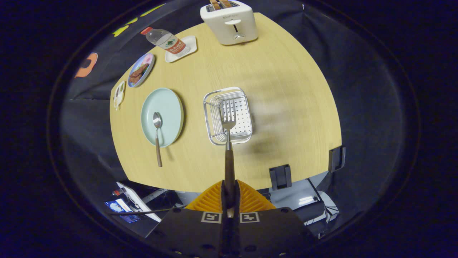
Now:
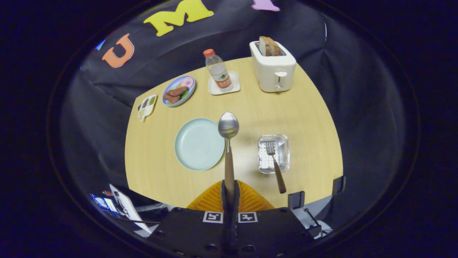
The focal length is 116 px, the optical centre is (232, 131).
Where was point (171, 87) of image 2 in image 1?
[135, 69]
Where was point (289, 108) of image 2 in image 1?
[258, 58]
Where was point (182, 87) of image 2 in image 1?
[143, 65]
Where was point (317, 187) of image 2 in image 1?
[307, 160]
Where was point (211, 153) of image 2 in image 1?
[172, 123]
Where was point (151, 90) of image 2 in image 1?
[121, 78]
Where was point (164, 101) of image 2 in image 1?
[130, 84]
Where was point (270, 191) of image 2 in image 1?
[245, 165]
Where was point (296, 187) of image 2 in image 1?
[277, 159]
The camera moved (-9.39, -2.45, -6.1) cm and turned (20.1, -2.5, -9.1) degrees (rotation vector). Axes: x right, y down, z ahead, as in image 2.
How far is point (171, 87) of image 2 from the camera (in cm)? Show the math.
Same point in image 1: (135, 69)
Lens distortion: too large to triangulate
Depth ~ 52.6 cm
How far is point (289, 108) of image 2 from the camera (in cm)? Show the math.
Same point in image 1: (258, 58)
Lens distortion: too large to triangulate
Depth ~ 37.3 cm
